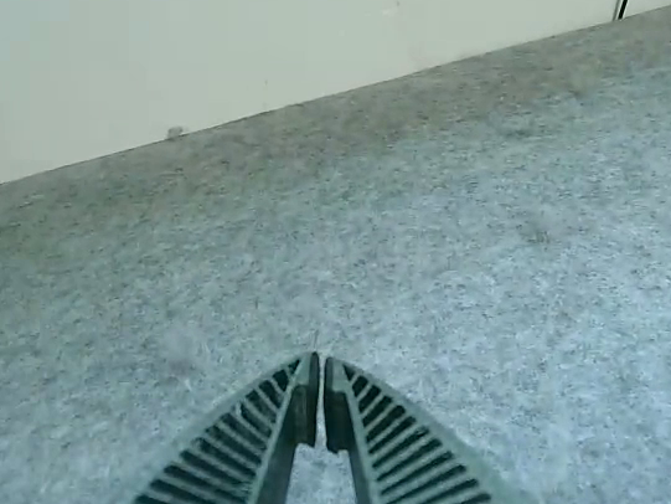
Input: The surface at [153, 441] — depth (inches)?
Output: Depth: 9.1 inches.
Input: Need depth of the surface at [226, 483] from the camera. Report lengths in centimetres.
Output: It's roughly 9.2 centimetres from the lens.
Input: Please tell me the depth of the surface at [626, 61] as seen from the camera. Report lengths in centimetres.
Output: About 41.5 centimetres.
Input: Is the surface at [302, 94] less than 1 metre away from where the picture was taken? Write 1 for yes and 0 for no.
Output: 1
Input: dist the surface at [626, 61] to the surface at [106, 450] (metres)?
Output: roughly 0.425 metres
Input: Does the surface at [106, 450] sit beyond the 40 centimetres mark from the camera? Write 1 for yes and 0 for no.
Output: 0
